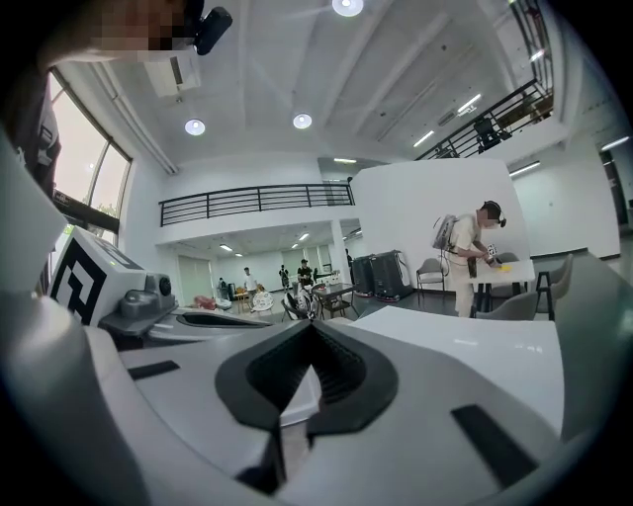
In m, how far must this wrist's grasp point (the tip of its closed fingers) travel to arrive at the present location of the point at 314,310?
2.170

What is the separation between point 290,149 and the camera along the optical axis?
176.18 inches

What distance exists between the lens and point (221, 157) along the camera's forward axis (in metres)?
3.890

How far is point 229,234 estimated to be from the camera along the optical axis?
166.57 inches

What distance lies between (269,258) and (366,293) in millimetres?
4529

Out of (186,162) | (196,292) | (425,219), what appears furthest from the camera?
(196,292)

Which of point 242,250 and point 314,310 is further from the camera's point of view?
point 242,250

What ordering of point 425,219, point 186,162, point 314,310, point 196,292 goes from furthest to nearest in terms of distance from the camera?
point 196,292 > point 186,162 > point 425,219 > point 314,310

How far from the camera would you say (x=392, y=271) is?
3084mm

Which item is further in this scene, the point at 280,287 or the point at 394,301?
the point at 280,287

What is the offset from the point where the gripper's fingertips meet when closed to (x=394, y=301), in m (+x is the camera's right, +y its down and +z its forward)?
(1.748, 1.096, 2.847)

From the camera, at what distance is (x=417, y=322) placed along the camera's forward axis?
0.973 feet

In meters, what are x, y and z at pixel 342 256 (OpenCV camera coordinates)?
(0.856, 0.209, 4.518)

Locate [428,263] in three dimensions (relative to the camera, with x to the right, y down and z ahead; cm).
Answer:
(230.7, 27.9, 259.1)

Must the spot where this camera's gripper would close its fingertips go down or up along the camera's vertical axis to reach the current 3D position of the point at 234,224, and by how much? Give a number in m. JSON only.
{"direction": "up", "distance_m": 0.747}

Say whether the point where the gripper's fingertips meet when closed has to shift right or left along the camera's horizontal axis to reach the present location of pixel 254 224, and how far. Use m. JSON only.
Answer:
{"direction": "left", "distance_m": 1.681}

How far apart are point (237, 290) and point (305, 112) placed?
7.424 metres

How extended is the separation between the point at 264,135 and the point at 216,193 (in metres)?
2.573

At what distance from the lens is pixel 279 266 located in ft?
21.942

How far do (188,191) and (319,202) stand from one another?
13.646 ft

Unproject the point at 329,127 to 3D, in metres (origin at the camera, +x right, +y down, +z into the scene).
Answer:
(0.565, -4.554, 4.663)

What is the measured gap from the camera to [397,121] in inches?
163.11

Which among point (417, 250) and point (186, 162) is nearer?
point (417, 250)

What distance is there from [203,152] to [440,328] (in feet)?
20.377

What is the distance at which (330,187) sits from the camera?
15.961ft

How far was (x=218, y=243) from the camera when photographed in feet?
15.473

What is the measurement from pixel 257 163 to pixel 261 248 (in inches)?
133.05
